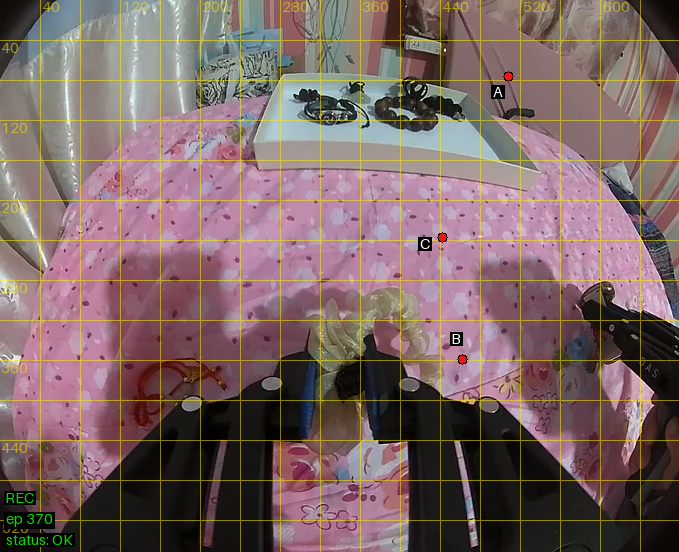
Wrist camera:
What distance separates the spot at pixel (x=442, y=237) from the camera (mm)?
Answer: 206 mm
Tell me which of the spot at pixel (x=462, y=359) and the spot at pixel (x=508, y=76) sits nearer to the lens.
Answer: the spot at pixel (x=462, y=359)
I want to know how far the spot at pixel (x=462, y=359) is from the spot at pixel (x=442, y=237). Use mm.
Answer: 102 mm
